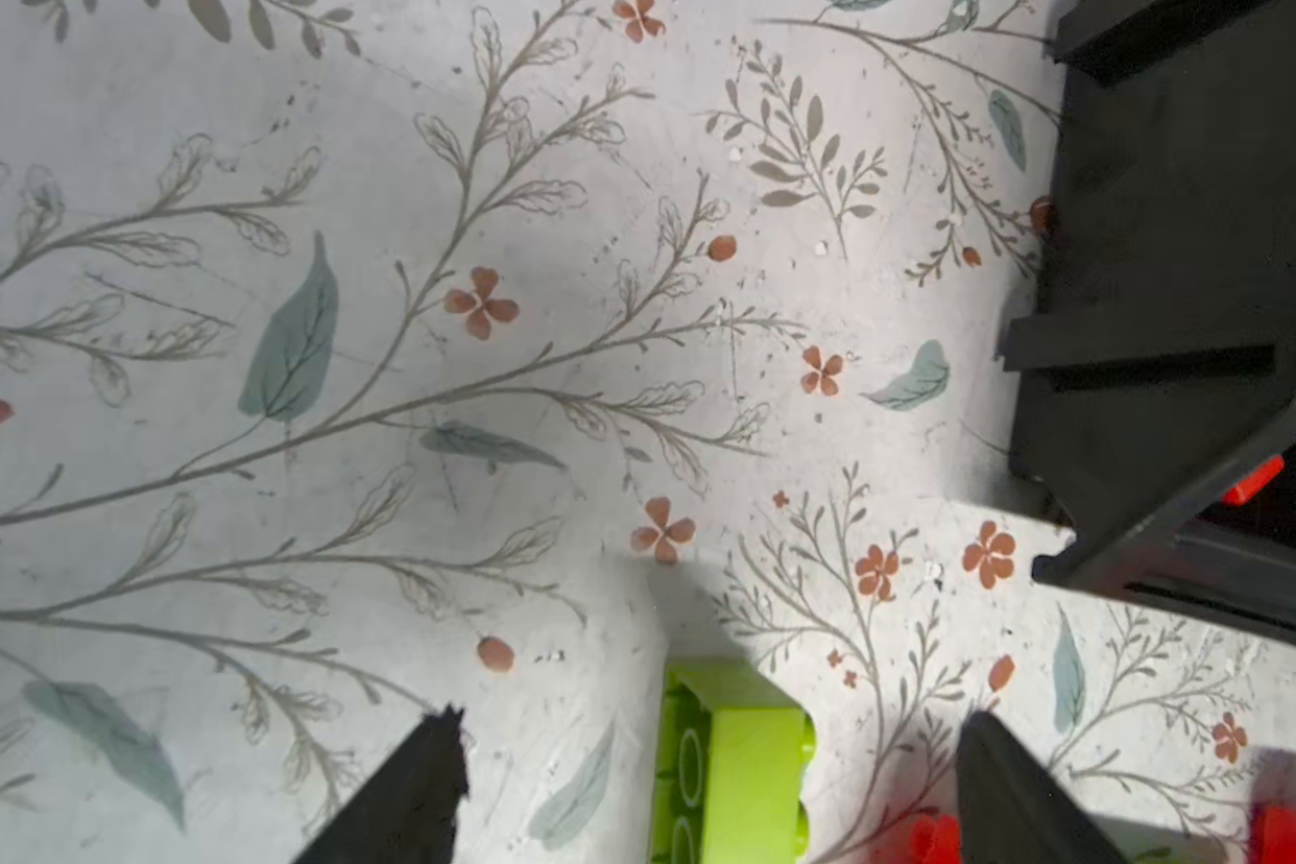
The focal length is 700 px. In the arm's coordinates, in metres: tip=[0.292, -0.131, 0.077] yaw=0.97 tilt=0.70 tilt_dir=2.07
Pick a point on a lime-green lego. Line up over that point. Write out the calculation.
Lime-green lego: at (728, 814)
Spot straight below the gripper: (602, 641)
Offset right in the image ≈ 0.015 m
Offset up in the image ≈ -0.021 m
Image right, in the arm's axes = (cos(yaw), sin(yaw)) = (cos(0.97), sin(0.97)) = (0.565, 0.825)
Image up, in the arm's axes = (-sin(yaw), cos(yaw)) = (-0.825, 0.565)
Move = offset right × image right + offset up × image up = 0.015 × (0.565, 0.825) + (-0.021) × (-0.825, 0.565) = (0.026, 0.001) m
Goal = tip + move = (0.292, -0.131) + (0.026, 0.001) = (0.318, -0.130) m
Length of the move = √(0.026² + 0.001²) = 0.026 m
Lined up before moving (within 0.02 m)? 0.026 ≥ 0.02, so no
